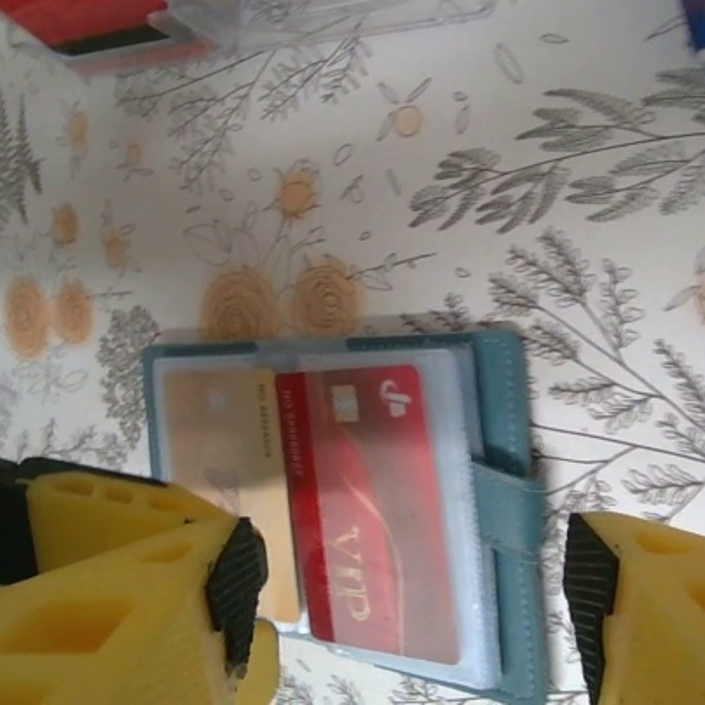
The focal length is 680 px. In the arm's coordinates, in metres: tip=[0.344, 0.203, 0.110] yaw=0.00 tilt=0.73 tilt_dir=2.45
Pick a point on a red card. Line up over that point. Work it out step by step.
Red card: at (376, 529)
Where the gripper would land: (625, 422)
Error right in the picture ≈ -0.070 m
Error up in the picture ≈ -0.036 m
Picture right, in the arm's axes = (cos(yaw), sin(yaw)) = (cos(0.00), sin(0.00)) = (1.000, 0.000)
Picture up, in the arm's axes = (-sin(yaw), cos(yaw)) = (0.000, 1.000)
Move = error right * picture right + error up * picture up = -0.070 * (1.000, 0.000) + (-0.036) * (0.000, 1.000) = (-0.070, -0.036) m
New position = tip + move = (0.344, 0.203) + (-0.070, -0.036) = (0.274, 0.167) m
Distance to move = sqrt((-0.070)^2 + (-0.036)^2) = 0.079 m
Lined up before the move (within 0.02 m)? 0.079 >= 0.02, so no
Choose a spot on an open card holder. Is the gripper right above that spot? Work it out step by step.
Open card holder: at (510, 505)
Where the gripper would land: (625, 422)
Error right in the picture ≈ -0.028 m
Error up in the picture ≈ -0.023 m
Picture right, in the arm's axes = (cos(yaw), sin(yaw)) = (cos(0.00), sin(0.00)) = (1.000, 0.000)
Picture up, in the arm's axes = (-sin(yaw), cos(yaw)) = (0.000, 1.000)
Move = error right * picture right + error up * picture up = -0.028 * (1.000, 0.000) + (-0.023) * (0.000, 1.000) = (-0.028, -0.023) m
New position = tip + move = (0.344, 0.203) + (-0.028, -0.023) = (0.316, 0.180) m
Distance to move = sqrt((-0.028)^2 + (-0.023)^2) = 0.036 m
Lined up (within 0.02 m)? 0.036 >= 0.02, so no
